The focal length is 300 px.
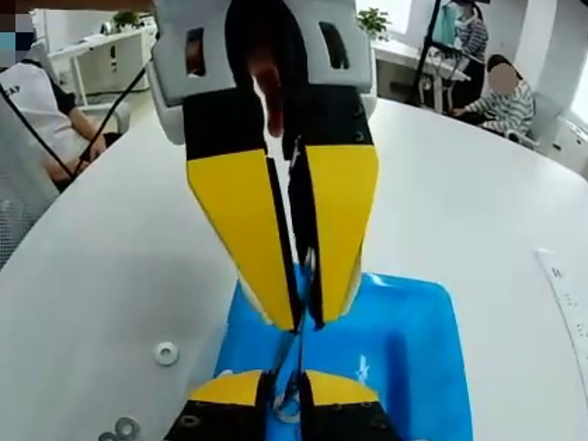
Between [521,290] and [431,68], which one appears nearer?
[521,290]

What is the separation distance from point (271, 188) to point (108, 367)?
0.539ft

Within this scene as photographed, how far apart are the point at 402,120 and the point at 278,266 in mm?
551

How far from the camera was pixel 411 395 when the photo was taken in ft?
0.482

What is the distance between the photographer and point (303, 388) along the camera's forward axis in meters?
0.093

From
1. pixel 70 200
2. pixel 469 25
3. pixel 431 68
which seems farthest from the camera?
pixel 431 68

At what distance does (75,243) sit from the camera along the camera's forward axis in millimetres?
214

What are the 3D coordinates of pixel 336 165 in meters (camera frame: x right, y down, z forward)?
(0.011, -0.015, 0.077)

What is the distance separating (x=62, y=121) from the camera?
2.155ft

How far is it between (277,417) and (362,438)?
0.320ft

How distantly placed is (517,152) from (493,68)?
151.2 cm

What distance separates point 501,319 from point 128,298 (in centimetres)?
30.6

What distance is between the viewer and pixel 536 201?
1.270 ft

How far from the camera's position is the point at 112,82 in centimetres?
275.1

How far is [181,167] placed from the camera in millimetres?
317

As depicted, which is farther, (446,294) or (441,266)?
(441,266)

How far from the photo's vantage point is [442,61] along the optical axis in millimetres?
1656

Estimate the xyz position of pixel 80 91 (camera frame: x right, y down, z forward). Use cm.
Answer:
(-194.2, -122.7, 202.6)

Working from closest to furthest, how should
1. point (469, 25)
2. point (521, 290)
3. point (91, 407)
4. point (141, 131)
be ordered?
point (91, 407)
point (521, 290)
point (141, 131)
point (469, 25)

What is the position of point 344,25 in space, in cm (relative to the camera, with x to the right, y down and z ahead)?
(1.9, -7.3, 9.3)

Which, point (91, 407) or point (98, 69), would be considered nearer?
point (91, 407)

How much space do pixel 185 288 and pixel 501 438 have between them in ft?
0.843

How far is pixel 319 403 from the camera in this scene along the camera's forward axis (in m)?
0.077
